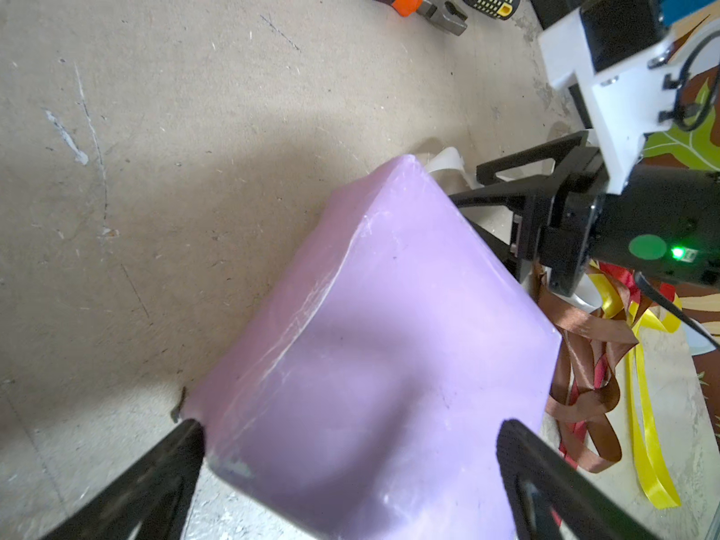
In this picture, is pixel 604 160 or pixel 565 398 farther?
pixel 565 398

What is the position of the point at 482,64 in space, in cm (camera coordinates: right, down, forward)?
(12.7, -20.0, 31.5)

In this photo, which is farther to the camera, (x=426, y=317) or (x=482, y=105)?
(x=482, y=105)

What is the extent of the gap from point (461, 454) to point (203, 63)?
0.231m

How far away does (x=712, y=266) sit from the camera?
0.153 meters

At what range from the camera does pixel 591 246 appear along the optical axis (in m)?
0.187

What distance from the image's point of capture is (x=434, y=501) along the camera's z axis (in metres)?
0.118

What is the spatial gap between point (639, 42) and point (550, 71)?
0.034 meters

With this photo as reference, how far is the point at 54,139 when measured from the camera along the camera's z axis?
0.134 m

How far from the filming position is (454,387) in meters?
0.131

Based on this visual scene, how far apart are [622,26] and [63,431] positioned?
287 mm

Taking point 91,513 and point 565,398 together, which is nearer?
point 91,513

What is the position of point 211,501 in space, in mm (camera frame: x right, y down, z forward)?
(-70, 102, 141)

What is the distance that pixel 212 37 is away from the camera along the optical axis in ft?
0.582

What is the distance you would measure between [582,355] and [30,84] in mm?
428

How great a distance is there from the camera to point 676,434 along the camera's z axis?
39.9 centimetres

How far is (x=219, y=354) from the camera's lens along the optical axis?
0.153 meters

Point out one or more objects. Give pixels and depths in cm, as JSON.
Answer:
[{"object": "lilac gift box", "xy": [384, 351], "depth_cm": 11.6}]
